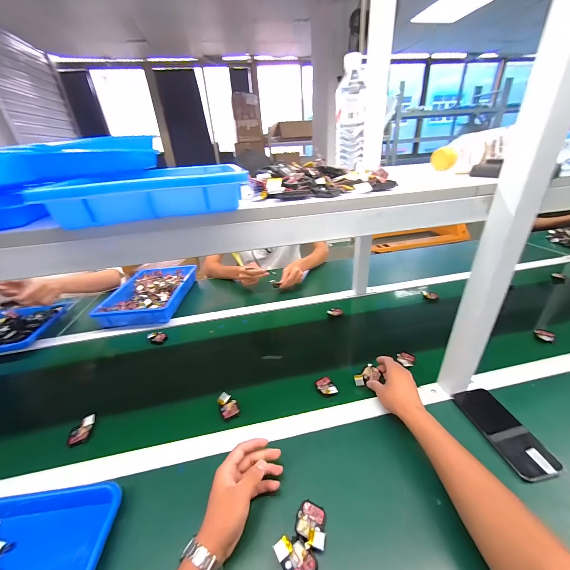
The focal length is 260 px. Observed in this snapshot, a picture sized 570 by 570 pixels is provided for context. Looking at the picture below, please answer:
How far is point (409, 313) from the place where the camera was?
0.87 metres

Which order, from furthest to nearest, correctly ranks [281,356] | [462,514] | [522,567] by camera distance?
[281,356]
[462,514]
[522,567]

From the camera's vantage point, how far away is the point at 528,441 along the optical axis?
426 millimetres

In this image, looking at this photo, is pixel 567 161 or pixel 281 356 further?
pixel 281 356

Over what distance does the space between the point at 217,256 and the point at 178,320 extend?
0.35 metres

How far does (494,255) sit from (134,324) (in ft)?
3.01

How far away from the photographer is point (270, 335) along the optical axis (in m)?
1.18

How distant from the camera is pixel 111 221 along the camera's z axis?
28.1 centimetres

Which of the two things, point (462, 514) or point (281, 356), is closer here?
point (462, 514)

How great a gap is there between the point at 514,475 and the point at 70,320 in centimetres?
120.3

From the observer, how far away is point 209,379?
1256 millimetres

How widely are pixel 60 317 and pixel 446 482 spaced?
42.61 inches

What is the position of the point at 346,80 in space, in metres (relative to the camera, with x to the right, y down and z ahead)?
(0.127, -0.423, 0.529)

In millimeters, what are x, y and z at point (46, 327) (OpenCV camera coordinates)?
(-724, 128, 775)

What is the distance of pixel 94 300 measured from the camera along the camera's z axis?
3.269ft

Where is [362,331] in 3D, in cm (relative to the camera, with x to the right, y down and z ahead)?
(27.4, 16.5, 90.7)

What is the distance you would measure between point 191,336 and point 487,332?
2.373ft

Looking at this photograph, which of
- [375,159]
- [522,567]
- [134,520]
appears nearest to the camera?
[522,567]

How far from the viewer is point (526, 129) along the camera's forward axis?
327 mm

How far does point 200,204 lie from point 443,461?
474 millimetres

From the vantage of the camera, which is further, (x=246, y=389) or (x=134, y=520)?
(x=246, y=389)

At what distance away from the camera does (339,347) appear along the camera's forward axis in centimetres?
97.9

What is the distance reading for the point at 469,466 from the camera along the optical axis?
342 mm
